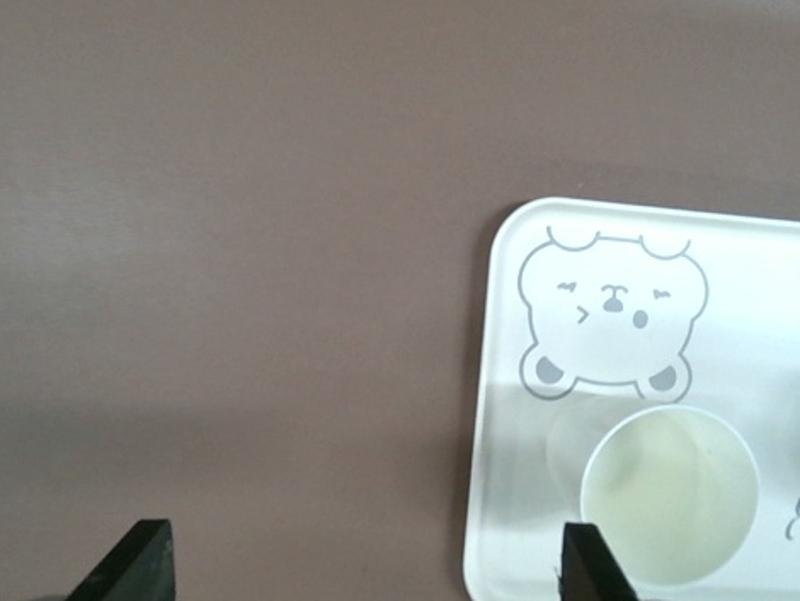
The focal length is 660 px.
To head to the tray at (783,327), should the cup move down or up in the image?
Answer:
up
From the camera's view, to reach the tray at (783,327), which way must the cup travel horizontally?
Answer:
right
